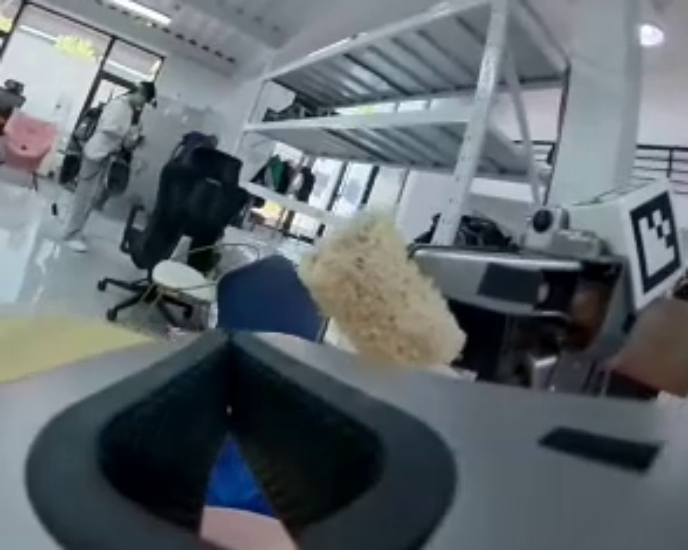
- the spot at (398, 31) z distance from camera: 1.34m
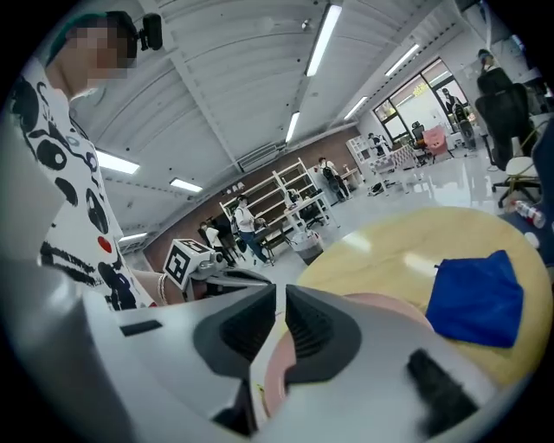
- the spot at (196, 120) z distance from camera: 1.68m
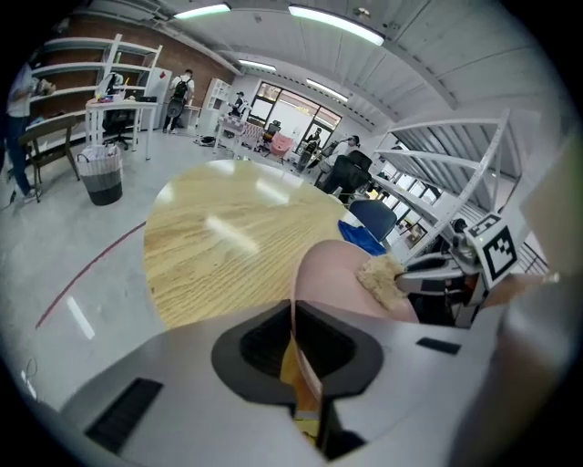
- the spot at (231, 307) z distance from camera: 0.11m
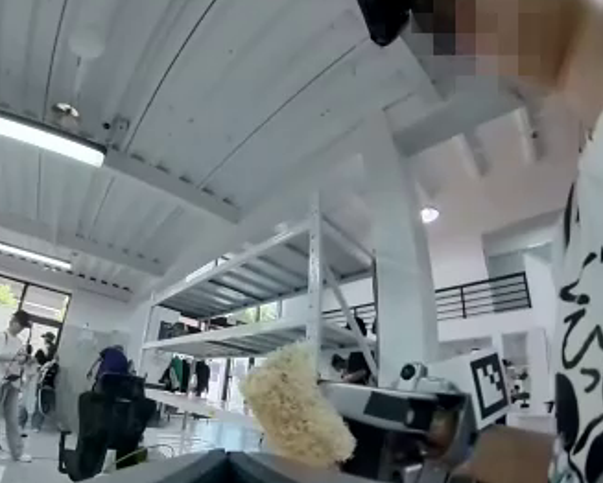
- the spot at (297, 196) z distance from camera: 2.41m
